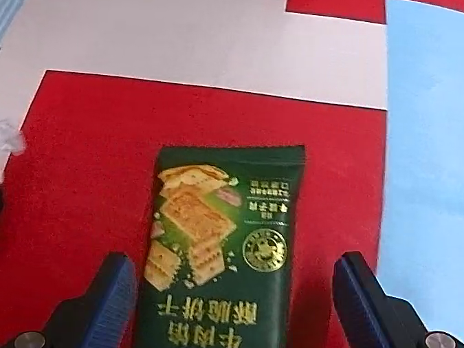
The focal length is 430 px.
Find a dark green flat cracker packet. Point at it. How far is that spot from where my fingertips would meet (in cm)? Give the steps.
Where the fingertips would meet: pixel (237, 262), depth ≈ 12.9 cm
Dark green flat cracker packet: pixel (221, 271), depth ≈ 12.5 cm
Ahead = object depth - fingertip depth = 12.5 - 12.9 = -0.4 cm
Right of the fingertips ≈ -0.5 cm
Down from the fingertips ≈ 0.2 cm
Straight-line distance = √(ahead² + right² + down²) = √((-0.4)² + (-0.5)² + 0.2²) = 0.7 cm
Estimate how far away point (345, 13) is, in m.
0.18
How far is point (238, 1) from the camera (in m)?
0.19
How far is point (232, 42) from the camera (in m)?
0.18
